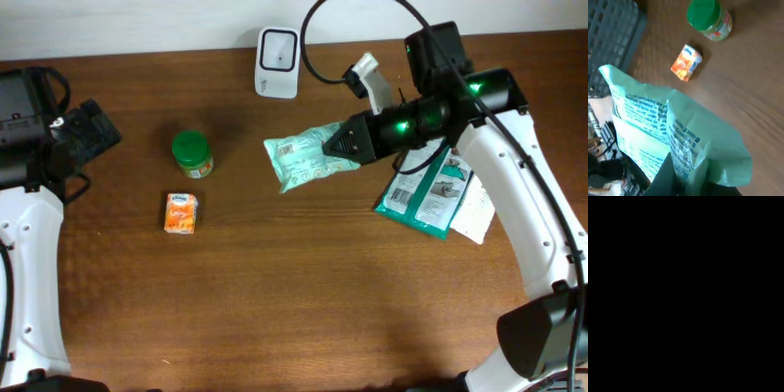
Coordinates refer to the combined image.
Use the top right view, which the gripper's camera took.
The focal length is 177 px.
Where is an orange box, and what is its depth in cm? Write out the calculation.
Pixel: (687, 61)
Opposite edges: (677, 76), (695, 49)
Span in the image = sqrt((695 - 677)^2 + (76 - 49)^2) = 32 px
Real span: about 7.7 cm
Distance = focal length * real span / span in the image = 177 * 7.7 / 32 = 42.6 cm
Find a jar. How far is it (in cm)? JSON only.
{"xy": [708, 17], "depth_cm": 33.0}
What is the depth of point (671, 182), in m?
0.063
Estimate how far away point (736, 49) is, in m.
0.377
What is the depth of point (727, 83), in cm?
38.0
